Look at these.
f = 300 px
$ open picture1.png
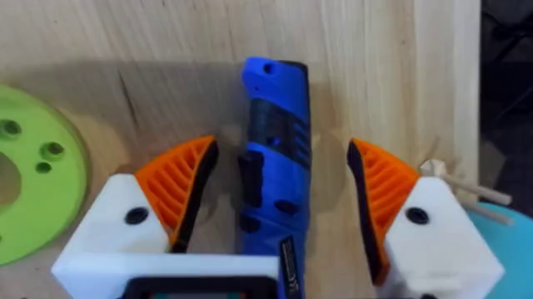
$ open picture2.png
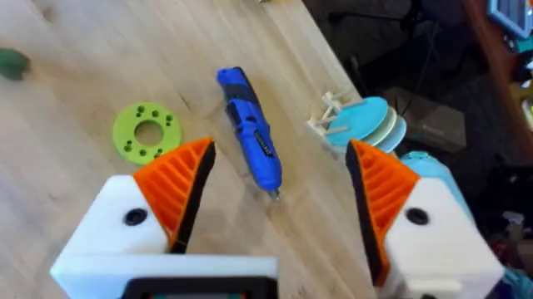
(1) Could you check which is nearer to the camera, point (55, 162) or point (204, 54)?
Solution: point (55, 162)
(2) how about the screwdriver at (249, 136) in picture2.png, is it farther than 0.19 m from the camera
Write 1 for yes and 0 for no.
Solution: 1
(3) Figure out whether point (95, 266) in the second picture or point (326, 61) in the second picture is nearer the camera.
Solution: point (95, 266) in the second picture
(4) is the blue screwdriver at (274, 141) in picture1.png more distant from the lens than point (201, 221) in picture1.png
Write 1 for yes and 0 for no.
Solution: 0
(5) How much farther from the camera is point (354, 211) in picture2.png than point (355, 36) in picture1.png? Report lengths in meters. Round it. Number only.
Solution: 0.35
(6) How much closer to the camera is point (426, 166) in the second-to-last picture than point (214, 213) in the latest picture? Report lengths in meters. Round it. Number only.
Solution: 0.17
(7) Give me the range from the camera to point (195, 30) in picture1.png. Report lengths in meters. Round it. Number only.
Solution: 0.19
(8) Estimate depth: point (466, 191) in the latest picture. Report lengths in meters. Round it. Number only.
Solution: 2.10
